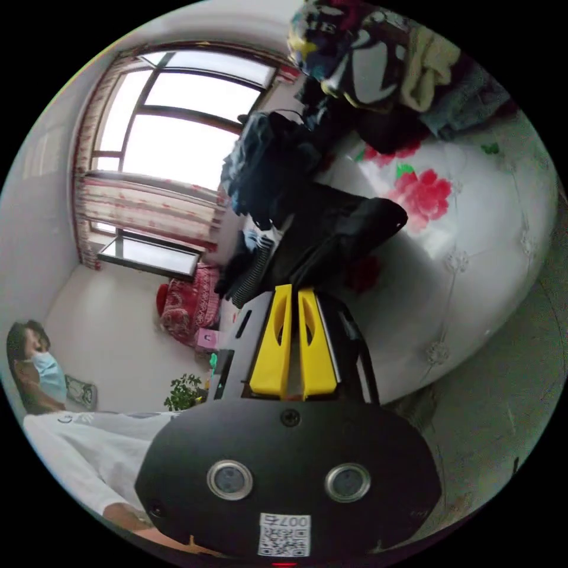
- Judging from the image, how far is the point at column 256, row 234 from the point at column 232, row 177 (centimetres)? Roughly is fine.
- approximately 38 cm
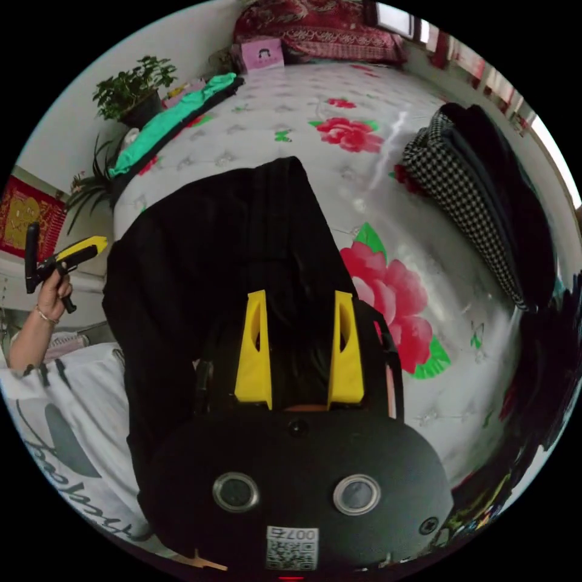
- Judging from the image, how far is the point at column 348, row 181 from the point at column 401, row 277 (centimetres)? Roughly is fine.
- approximately 18 cm
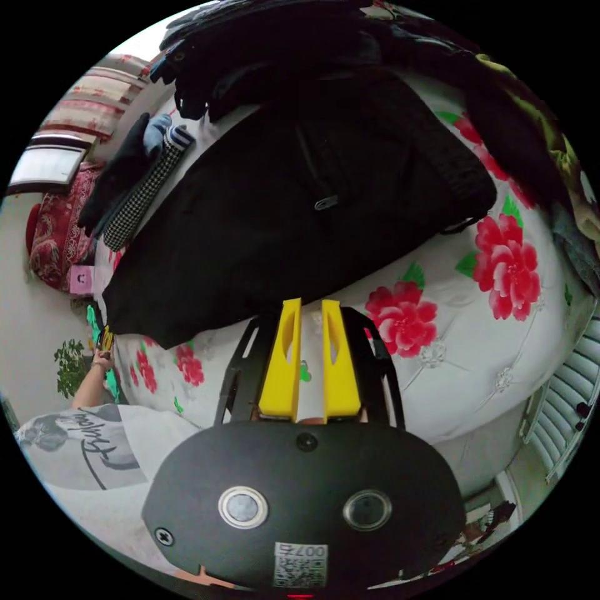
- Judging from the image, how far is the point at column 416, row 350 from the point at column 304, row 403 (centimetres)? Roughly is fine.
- approximately 15 cm
